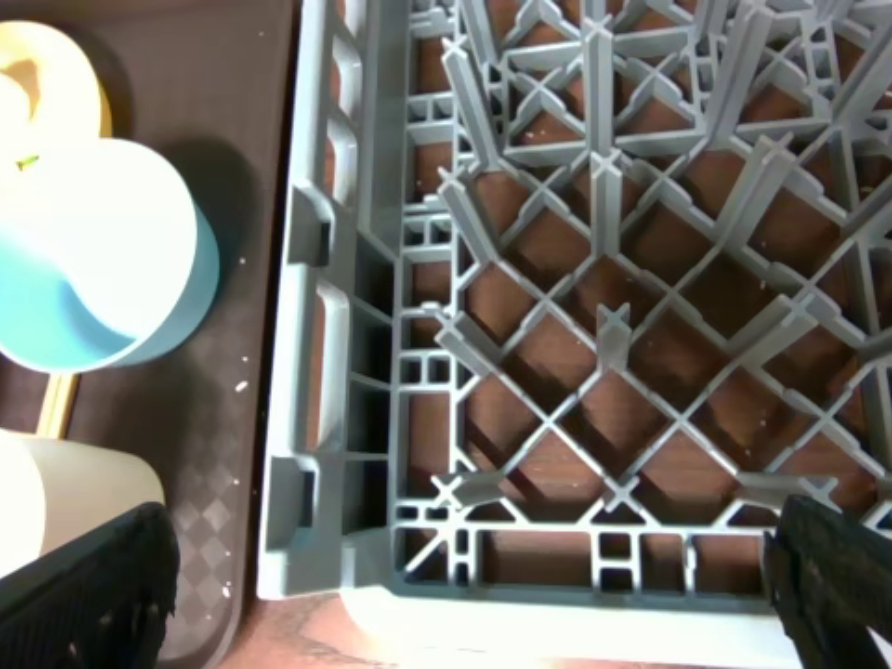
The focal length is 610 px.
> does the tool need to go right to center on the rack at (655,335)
yes
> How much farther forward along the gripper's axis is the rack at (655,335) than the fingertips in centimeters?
17.4 centimetres
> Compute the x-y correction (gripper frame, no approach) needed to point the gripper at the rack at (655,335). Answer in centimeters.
right: 8.5 centimetres and down: 4.2 centimetres
